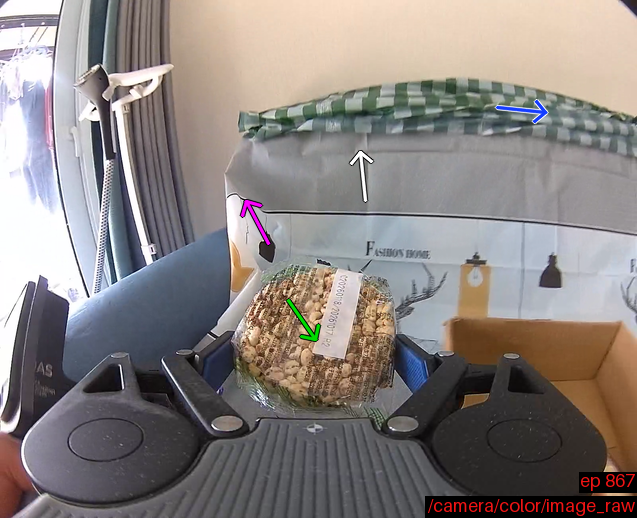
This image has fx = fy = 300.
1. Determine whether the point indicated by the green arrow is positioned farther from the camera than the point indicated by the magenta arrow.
No
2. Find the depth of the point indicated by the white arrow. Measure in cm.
56.2 cm
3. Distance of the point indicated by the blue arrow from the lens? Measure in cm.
40.0 cm
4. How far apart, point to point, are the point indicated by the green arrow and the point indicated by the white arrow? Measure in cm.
52.3 cm
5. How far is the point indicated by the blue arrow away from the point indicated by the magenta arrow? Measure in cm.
65.4 cm
